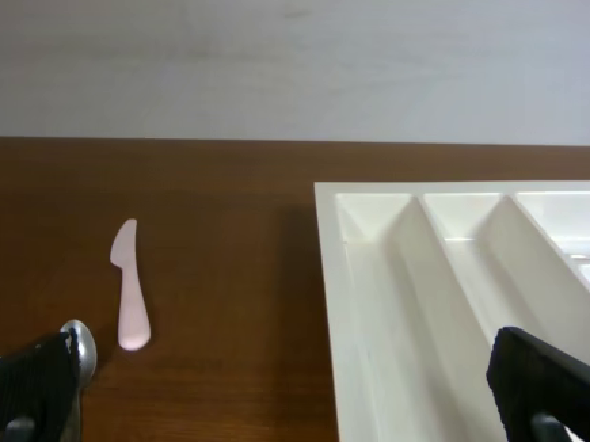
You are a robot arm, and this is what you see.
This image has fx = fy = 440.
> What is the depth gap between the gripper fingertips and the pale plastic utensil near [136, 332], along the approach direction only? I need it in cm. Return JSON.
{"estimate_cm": 16.4}
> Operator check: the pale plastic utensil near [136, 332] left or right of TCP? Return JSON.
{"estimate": "left"}
